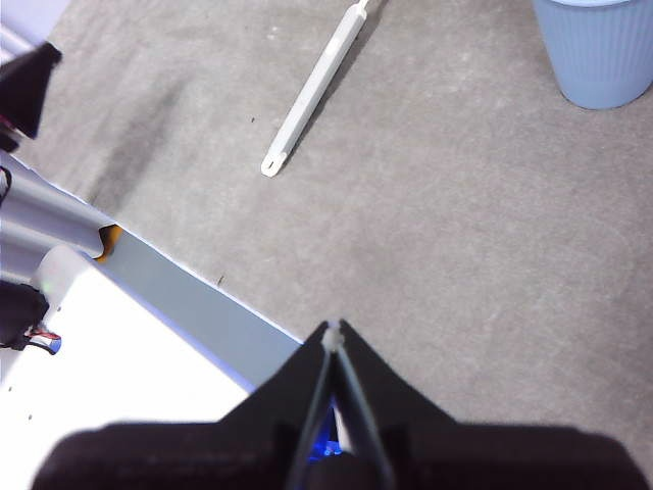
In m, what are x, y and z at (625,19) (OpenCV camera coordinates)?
(0.134, -0.103, 0.212)

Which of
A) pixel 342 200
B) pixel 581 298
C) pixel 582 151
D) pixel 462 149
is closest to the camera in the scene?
pixel 581 298

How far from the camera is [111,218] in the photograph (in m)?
0.487

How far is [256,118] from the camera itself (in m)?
0.436

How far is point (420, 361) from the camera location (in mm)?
296

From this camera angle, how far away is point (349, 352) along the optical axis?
10.8 centimetres

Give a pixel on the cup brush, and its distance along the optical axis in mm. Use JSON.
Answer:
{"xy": [311, 92], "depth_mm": 403}

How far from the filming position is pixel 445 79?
0.355m

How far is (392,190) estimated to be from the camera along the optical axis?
0.346 metres

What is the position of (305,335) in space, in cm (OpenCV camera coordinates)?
(-2.2, 6.8, 34.0)

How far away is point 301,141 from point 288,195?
5.1 centimetres

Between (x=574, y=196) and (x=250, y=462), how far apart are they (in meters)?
0.287

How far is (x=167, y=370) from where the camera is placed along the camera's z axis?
14.97 inches

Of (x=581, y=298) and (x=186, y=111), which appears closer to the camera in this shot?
(x=581, y=298)

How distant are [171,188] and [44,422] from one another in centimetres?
24.9

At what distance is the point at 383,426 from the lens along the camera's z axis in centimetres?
7.6

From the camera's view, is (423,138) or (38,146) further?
(38,146)

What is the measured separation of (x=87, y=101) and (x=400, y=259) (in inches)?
19.16
